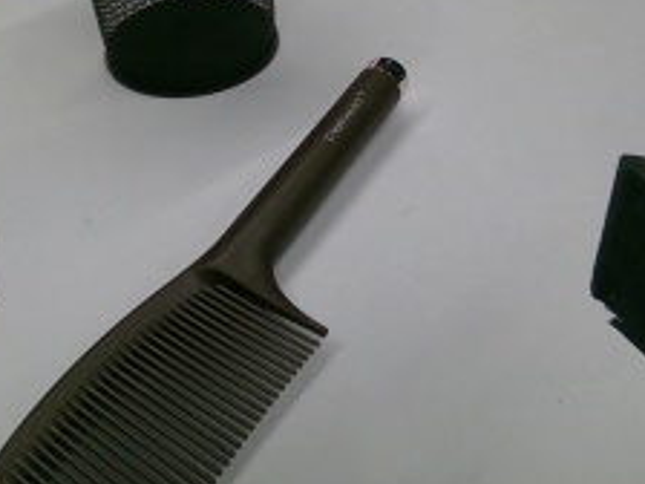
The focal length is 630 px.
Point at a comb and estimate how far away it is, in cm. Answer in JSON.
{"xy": [214, 358], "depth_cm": 16.9}
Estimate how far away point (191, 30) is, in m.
0.254
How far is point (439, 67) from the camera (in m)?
0.273
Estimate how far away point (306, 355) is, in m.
0.171
